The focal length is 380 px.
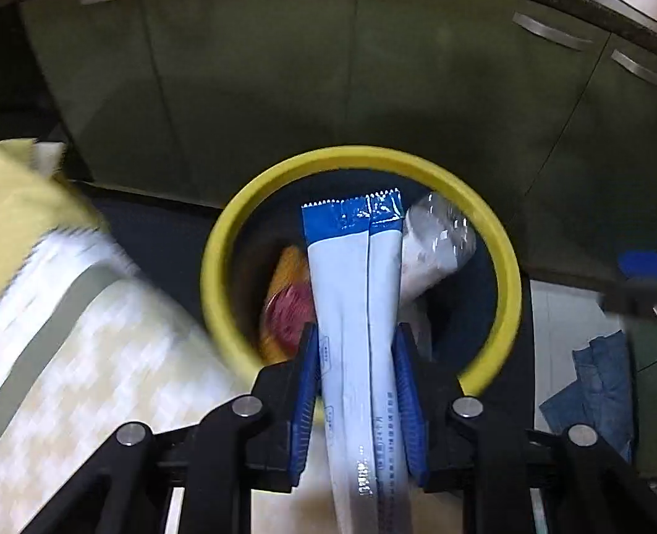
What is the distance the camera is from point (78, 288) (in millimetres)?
198

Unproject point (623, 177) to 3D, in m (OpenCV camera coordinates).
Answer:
(0.632, -0.185, 0.621)

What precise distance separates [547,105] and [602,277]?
0.681 meters

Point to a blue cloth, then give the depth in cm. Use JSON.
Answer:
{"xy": [599, 382], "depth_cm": 82.9}

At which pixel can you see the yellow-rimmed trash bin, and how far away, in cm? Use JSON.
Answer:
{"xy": [507, 270], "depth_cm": 27.2}

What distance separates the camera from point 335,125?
71.6 centimetres

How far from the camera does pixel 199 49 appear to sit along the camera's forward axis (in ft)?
1.981

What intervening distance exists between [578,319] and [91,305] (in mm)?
1204

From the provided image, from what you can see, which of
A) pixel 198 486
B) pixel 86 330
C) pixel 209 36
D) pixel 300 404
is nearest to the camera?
pixel 198 486

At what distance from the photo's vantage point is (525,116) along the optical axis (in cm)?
58.6

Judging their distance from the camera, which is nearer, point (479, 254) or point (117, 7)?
point (479, 254)

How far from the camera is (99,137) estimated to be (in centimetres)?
87.2

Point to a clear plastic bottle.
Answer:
(435,245)

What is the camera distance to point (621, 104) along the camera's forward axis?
487 mm

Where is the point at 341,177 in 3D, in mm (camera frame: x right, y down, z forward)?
(11, -81, 341)

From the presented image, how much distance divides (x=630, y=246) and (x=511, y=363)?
46.7 centimetres

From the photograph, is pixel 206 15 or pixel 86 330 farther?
pixel 206 15

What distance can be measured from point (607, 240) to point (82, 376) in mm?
1081

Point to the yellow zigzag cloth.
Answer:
(18, 332)

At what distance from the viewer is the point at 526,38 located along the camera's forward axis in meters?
0.456

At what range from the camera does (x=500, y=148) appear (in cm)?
66.7
